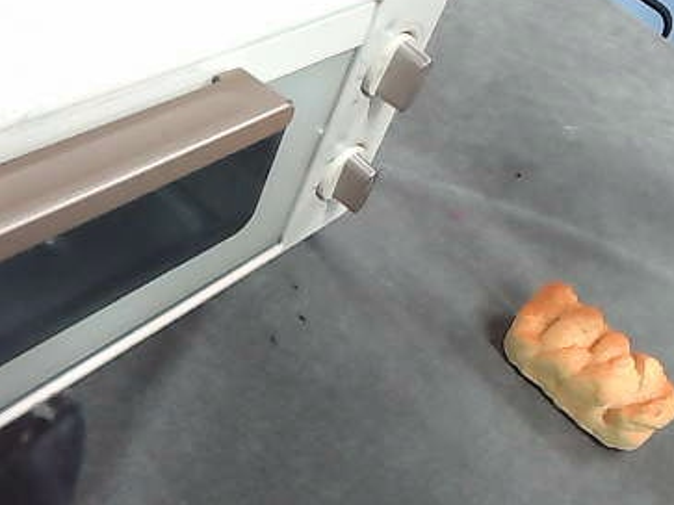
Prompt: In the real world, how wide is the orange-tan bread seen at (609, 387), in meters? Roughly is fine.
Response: 0.06 meters

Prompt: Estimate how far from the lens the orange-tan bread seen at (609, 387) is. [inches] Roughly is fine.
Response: 19 inches

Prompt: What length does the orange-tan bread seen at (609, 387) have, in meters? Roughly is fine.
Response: 0.10 meters

